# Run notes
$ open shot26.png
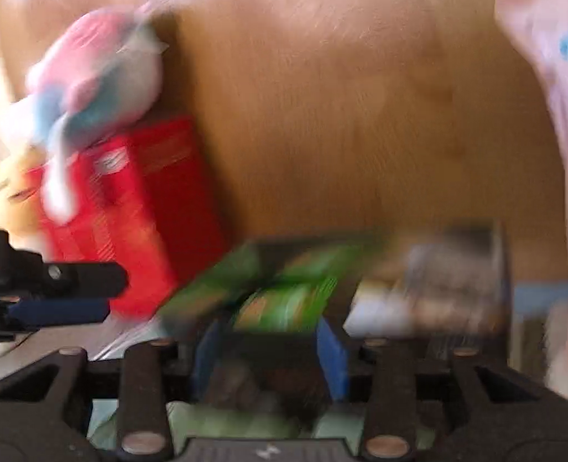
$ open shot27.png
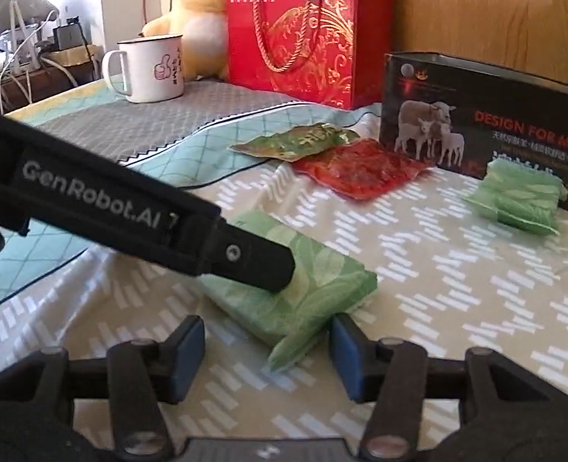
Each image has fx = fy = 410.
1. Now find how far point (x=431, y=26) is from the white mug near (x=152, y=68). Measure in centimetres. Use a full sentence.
The vector from the white mug near (x=152, y=68) to point (x=431, y=26) has a length of 36.4 cm.
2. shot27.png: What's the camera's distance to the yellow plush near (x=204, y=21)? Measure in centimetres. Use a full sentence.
From where the picture was taken, the yellow plush near (x=204, y=21) is about 53.8 cm away.
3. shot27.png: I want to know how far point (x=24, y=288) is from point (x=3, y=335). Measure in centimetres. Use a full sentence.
The segment joining point (x=24, y=288) and point (x=3, y=335) has a length of 3.4 cm.
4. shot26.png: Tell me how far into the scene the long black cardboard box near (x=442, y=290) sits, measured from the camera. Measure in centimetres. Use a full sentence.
The long black cardboard box near (x=442, y=290) has a depth from the camera of 19.0 cm.
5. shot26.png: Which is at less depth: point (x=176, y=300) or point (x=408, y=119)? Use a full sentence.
When point (x=176, y=300) and point (x=408, y=119) are compared by distance to the camera, the closer is point (x=176, y=300).
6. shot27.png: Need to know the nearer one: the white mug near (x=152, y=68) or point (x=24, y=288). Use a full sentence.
Between the white mug near (x=152, y=68) and point (x=24, y=288), the one that comes first in depth is point (x=24, y=288).
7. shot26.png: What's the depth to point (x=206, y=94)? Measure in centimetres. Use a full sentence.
Seen from the camera, point (x=206, y=94) lies at a depth of 40.5 cm.
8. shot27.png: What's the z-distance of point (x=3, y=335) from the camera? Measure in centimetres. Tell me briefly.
The camera sees point (x=3, y=335) at a depth of 16.0 cm.
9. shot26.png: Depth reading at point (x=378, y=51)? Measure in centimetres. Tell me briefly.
Measured from the camera, point (x=378, y=51) is 30.9 cm away.
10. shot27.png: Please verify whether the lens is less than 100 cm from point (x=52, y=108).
yes
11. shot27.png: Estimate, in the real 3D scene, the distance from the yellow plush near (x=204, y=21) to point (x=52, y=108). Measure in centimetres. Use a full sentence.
In the real scene, the yellow plush near (x=204, y=21) and point (x=52, y=108) are separated by 25.2 cm, point to point.
